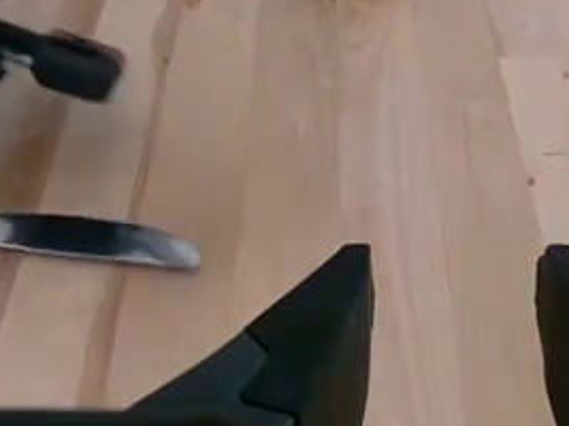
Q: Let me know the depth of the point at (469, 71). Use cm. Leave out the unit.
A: 38.2
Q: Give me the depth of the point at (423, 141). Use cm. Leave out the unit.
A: 35.3
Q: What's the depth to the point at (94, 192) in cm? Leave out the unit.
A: 34.9
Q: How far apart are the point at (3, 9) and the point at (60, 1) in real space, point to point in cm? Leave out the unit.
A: 3.3
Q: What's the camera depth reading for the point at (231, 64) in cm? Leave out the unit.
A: 39.7
